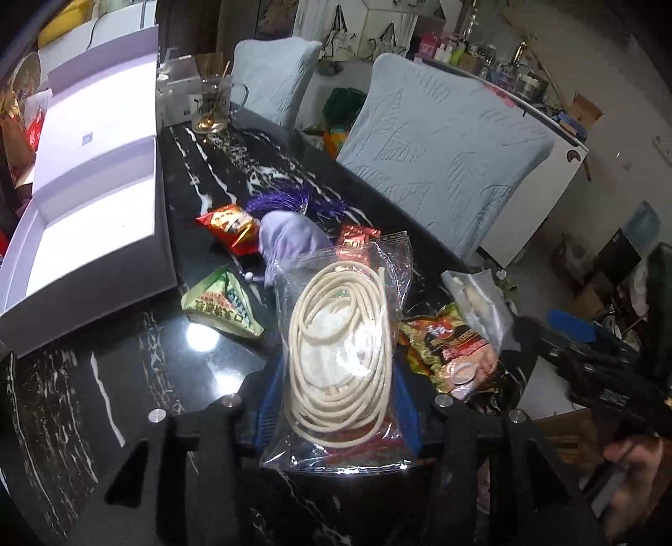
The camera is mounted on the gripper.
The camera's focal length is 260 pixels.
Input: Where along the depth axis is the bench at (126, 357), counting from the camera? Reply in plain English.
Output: Its depth is about 14.1cm.
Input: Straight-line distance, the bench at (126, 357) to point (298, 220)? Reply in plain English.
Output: Around 17.7cm.
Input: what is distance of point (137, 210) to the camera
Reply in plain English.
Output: 22.6cm.
